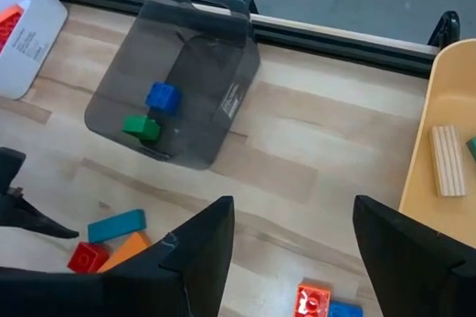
When packing items in order from the camera's right side to its left side, would the gripper be packed after the wooden block near [448, 158]?
[A] no
[B] yes
Answer: [B]
Sliding the camera sideways to get the red block near [89, 257] out of the shot quickest, which way should it move, right or left?
[A] right
[B] left
Answer: [A]
Would a coin placed midway between the wooden block near [448, 158] and the red block near [89, 257] be on the right of the red block near [89, 257] in the photo?
[A] yes
[B] no
Answer: [A]
Which side should I shove the blue block near [124, 223] from, right or left, so it slides out of the frame across the more distant side edge?
[A] left
[B] right
Answer: [A]
Moving sideways at a steady speed, the blue block near [124, 223] would exit the picture slowest by heading which way, right or left?
[A] left
[B] right
Answer: [B]
